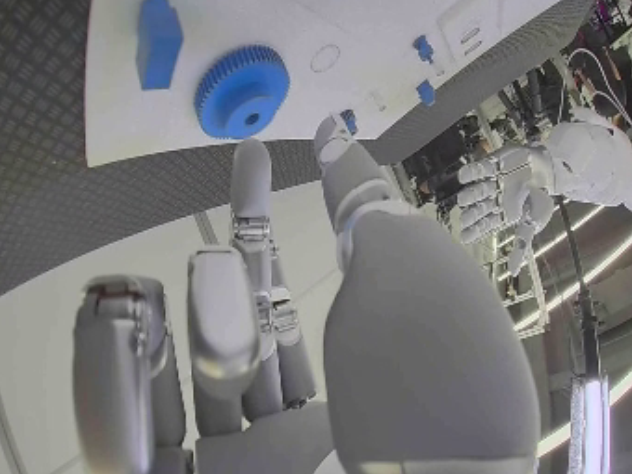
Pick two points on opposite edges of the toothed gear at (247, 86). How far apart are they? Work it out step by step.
Real size ≈ 5.5 cm
Edge pixels: (204, 130), (278, 56)
Apparent size = √((278 − 204)² + (130 − 56)²) = 105 px
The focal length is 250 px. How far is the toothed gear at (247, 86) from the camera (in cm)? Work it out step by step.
Depth = focal length × real size / apparent size = 250 × 5.5 / 105 = 13.1 cm
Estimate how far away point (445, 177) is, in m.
1.821
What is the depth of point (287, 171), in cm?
33.3
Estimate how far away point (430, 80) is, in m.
0.282
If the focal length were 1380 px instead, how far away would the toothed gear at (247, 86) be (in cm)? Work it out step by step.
Depth = focal length × real size / apparent size = 1380 × 5.5 / 105 = 72.3 cm
